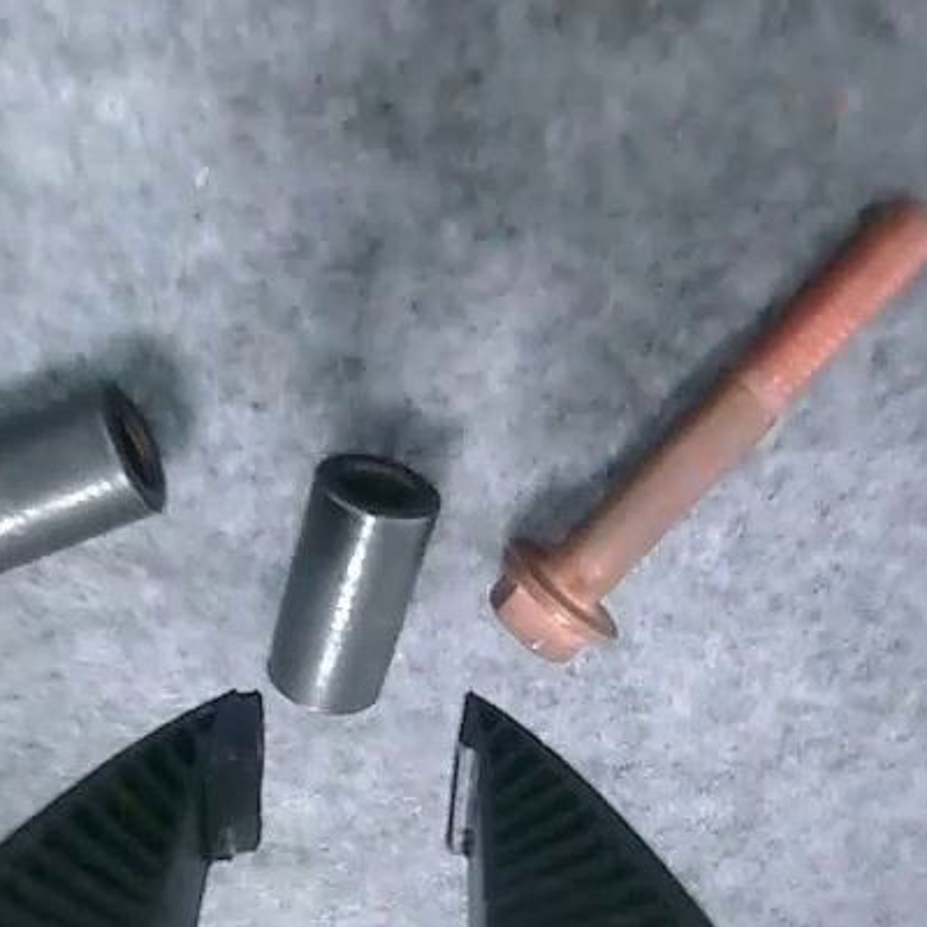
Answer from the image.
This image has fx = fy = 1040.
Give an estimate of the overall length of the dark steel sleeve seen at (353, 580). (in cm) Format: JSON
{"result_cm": 3.7}
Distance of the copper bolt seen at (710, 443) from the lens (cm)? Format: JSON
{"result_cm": 14.1}
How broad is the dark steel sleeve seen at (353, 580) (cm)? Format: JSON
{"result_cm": 1.7}
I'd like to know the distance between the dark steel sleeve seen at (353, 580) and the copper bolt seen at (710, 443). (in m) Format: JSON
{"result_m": 0.051}
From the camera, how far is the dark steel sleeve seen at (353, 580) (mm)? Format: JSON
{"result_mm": 141}
